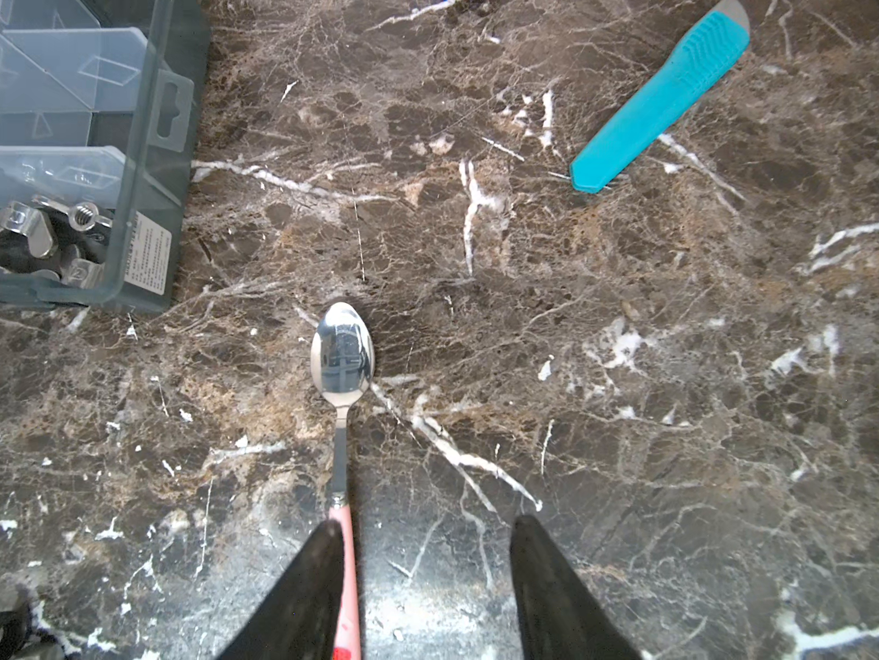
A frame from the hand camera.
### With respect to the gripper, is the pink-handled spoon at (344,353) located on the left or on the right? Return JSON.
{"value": "left"}

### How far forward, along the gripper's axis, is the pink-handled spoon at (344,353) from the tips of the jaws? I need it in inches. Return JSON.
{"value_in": 4.2}

